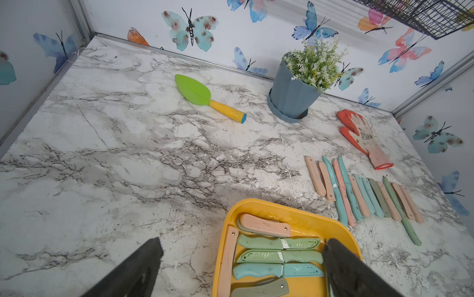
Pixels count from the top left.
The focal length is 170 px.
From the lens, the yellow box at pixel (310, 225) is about 0.307 meters away.
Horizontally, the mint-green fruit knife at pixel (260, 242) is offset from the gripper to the right.
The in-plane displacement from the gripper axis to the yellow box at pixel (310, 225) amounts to 0.131 meters to the right and 0.165 meters down.
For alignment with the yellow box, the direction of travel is right.
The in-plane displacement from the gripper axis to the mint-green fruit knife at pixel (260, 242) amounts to 0.037 meters to the right and 0.174 meters down.
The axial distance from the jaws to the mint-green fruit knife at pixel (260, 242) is 0.128 meters.
